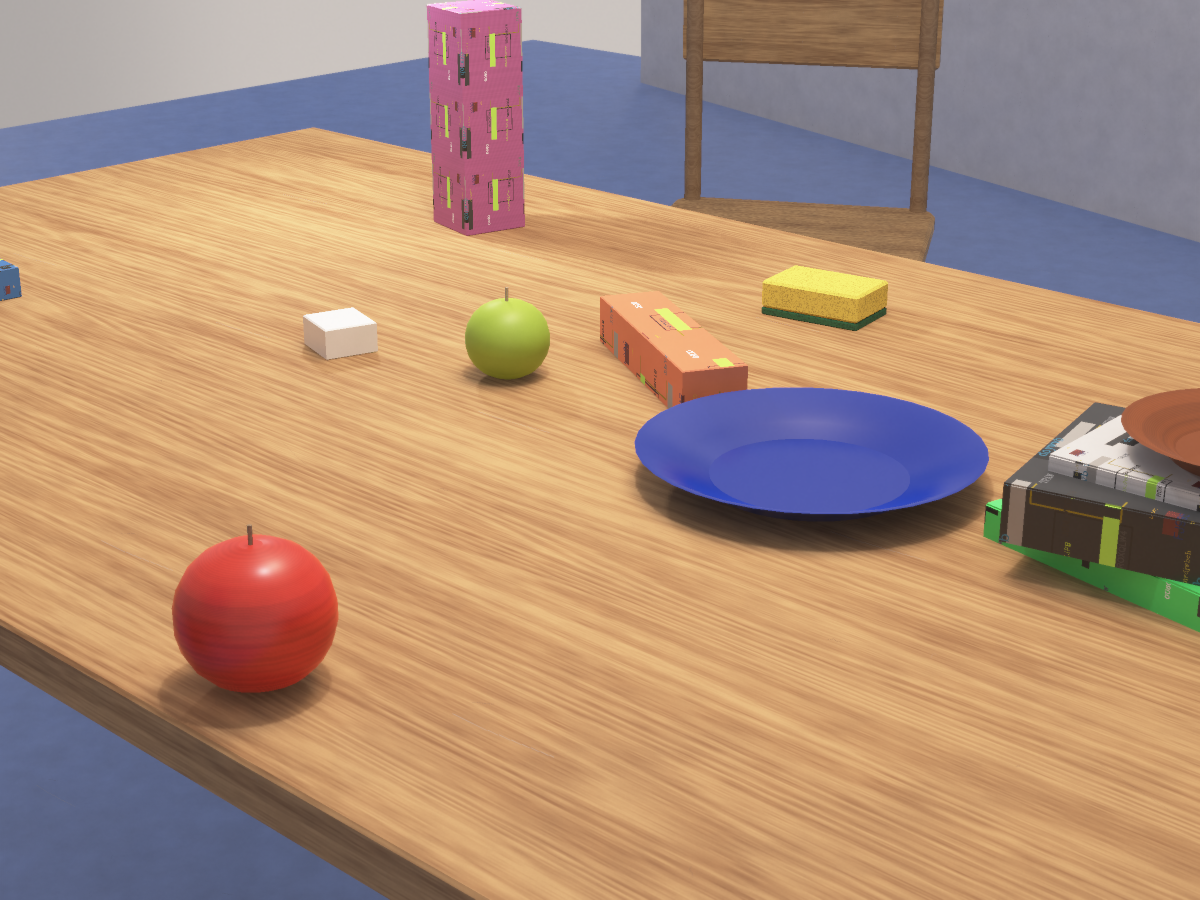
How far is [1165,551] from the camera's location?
1.026 metres

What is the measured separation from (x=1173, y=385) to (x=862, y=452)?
11.07 inches

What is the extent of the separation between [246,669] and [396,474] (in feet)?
1.051

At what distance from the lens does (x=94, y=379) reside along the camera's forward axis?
1.402 m

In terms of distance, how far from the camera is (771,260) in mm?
1700

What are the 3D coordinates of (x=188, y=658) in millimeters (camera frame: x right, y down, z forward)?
(-200, 101, 937)

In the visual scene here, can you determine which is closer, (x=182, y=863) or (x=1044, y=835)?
(x=1044, y=835)

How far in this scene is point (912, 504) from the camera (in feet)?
3.676

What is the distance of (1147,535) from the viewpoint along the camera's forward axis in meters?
1.029

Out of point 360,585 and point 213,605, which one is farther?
point 360,585

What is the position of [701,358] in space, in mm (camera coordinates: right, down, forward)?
(70, -63, 1329)

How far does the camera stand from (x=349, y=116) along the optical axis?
623.8 centimetres

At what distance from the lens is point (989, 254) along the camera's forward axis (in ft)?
15.311

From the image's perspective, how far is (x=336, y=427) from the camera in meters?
1.308

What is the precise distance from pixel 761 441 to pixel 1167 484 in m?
0.309

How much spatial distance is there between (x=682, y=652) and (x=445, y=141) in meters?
0.889

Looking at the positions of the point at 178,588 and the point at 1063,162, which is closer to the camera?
the point at 178,588
